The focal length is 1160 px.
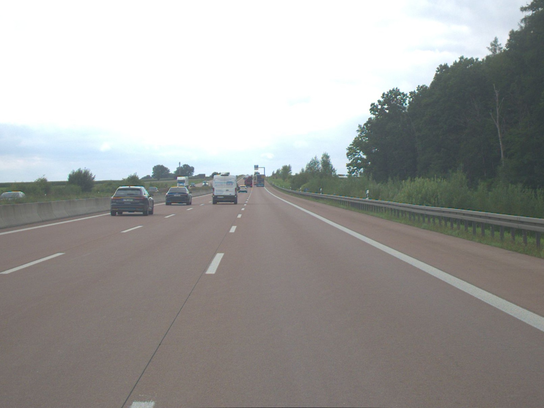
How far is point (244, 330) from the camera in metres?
12.2

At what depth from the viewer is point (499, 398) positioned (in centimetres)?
834

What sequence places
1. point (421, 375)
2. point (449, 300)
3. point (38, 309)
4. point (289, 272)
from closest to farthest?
point (421, 375)
point (38, 309)
point (449, 300)
point (289, 272)

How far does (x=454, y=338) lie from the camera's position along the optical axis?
11.7 metres

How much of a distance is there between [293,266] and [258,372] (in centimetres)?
1207

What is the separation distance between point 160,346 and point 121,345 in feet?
1.23

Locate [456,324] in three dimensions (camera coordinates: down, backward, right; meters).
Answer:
(1.30, -12.69, 2.01)

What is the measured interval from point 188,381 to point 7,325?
165 inches

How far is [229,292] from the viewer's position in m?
16.4

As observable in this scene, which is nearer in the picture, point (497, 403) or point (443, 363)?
point (497, 403)

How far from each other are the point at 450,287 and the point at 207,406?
9.78 metres

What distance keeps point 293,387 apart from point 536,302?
287 inches

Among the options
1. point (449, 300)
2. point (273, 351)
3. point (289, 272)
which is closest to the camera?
point (273, 351)

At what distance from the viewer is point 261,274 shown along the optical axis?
19.6 meters

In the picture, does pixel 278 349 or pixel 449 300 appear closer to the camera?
pixel 278 349

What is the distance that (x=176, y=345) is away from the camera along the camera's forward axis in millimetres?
11090

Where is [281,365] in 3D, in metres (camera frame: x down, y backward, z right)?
(1.36, -9.88, 0.08)

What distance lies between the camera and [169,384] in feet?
29.3

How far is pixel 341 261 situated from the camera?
2328 centimetres

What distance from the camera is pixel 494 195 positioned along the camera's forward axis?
231 feet

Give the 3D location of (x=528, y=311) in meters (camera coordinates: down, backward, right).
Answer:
(1.29, -14.10, 3.11)

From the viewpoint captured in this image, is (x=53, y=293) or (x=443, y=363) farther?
(x=53, y=293)

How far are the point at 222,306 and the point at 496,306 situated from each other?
11.3 ft
